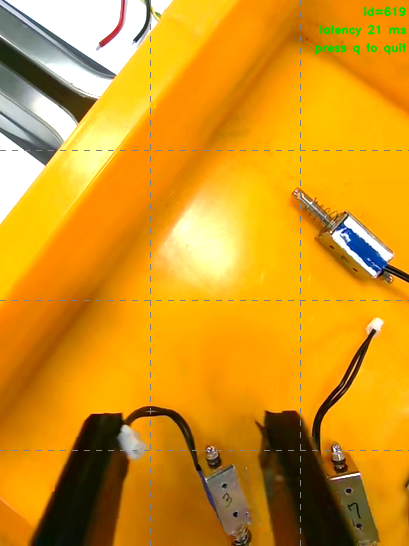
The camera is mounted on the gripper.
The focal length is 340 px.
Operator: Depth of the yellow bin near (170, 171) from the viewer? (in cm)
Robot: 14.7cm
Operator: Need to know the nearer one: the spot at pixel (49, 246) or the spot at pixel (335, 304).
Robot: the spot at pixel (49, 246)
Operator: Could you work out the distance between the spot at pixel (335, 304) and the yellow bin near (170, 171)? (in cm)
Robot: 9.9cm
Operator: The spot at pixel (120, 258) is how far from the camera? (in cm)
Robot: 16.0cm
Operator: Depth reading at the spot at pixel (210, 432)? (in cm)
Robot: 15.5cm
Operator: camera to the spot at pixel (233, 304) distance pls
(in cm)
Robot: 16.0cm
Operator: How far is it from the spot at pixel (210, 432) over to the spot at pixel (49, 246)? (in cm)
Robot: 11.3cm
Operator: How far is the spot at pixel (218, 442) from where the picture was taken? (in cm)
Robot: 15.5cm
